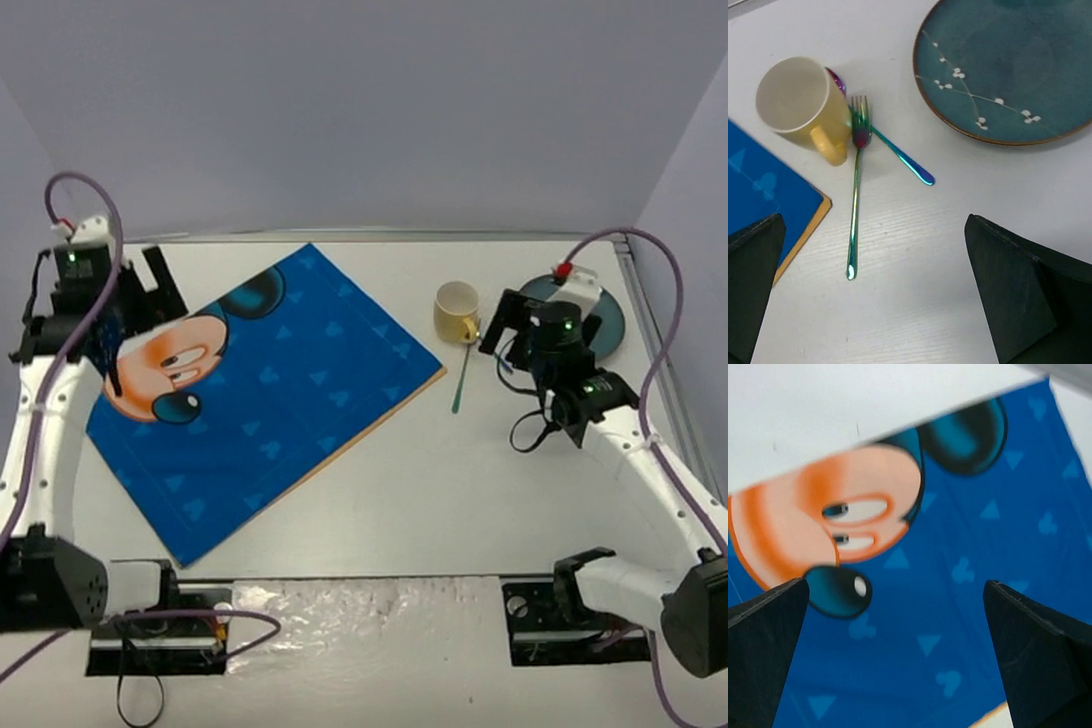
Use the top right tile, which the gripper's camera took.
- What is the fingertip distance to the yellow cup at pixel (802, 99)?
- 22.5 cm
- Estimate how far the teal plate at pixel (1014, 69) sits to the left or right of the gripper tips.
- right by 15.4 cm
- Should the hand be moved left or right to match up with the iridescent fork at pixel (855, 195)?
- left
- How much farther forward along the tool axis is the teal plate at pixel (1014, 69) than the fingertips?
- 22.7 cm
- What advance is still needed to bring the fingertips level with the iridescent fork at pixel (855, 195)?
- 13.4 cm
